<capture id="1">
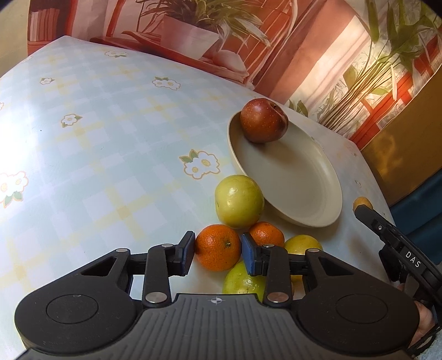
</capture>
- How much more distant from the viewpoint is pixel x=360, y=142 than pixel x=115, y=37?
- 24.9cm
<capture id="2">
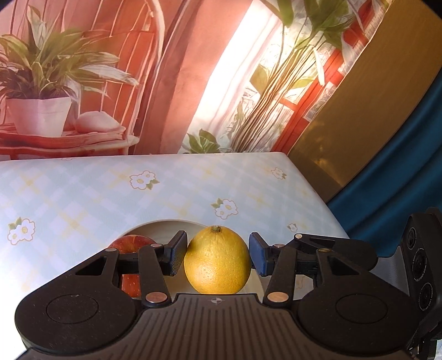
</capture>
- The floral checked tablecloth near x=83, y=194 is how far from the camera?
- 22.6cm
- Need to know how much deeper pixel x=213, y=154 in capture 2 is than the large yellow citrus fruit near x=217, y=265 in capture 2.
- 28.2cm
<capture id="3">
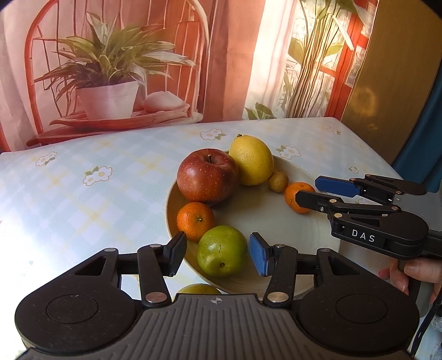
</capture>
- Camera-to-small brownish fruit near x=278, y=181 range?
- 23.7cm
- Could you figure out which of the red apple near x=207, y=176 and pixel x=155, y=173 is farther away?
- pixel x=155, y=173
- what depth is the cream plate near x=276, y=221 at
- 21.7cm
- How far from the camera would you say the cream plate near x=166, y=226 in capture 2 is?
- 22.7cm
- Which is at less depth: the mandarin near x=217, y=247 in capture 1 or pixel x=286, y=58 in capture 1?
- the mandarin near x=217, y=247 in capture 1
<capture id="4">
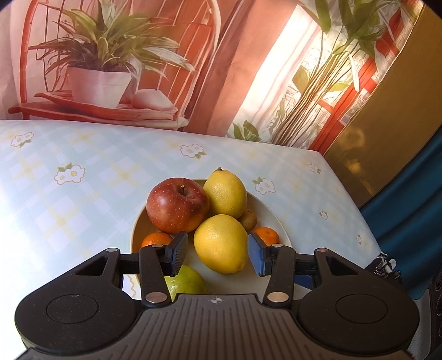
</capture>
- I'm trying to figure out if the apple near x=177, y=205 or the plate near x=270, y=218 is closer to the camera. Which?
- the apple
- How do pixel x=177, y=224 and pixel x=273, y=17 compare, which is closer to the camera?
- pixel x=177, y=224
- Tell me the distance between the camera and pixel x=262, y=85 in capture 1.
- 47.7cm
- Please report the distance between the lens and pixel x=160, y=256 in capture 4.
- 9.6cm
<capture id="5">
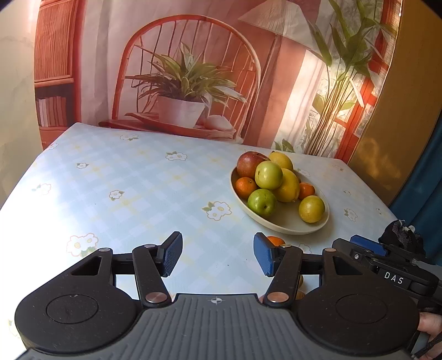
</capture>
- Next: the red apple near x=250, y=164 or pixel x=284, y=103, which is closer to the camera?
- the red apple near x=250, y=164
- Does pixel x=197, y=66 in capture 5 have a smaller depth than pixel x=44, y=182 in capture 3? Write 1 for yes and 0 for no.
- 0
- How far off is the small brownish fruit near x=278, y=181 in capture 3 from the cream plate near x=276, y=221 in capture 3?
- 4.9cm
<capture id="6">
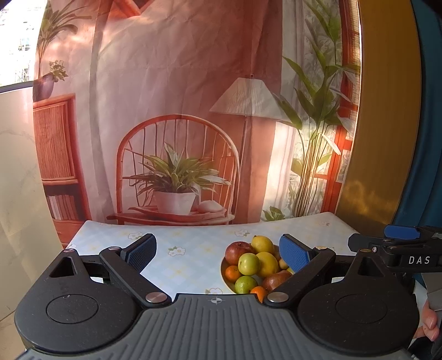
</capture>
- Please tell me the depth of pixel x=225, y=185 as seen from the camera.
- 66.8cm
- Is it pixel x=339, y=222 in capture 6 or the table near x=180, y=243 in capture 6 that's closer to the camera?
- the table near x=180, y=243 in capture 6
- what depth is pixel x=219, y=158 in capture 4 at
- 34.5cm
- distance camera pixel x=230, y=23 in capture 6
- 45.8cm
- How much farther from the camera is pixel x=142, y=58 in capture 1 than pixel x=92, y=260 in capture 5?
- 22.5cm
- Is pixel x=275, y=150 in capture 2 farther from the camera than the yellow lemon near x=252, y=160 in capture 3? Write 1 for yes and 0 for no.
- 1
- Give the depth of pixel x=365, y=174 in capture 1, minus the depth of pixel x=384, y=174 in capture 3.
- 10.5cm
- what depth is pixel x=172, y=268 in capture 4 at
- 9.4cm
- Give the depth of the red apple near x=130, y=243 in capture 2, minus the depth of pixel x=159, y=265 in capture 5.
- 7.2cm
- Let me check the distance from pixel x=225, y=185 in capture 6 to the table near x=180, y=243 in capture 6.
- 24.8cm
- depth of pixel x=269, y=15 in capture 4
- 27.3cm
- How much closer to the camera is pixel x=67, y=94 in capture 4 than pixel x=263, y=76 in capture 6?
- 24.6cm
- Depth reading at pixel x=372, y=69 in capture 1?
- 37.9cm
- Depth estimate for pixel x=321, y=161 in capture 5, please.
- 56.8cm
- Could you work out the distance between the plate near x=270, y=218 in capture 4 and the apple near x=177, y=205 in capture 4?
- 13.6cm
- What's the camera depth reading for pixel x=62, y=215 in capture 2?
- 19.4cm
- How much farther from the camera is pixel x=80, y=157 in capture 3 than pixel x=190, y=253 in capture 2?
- 13.7cm
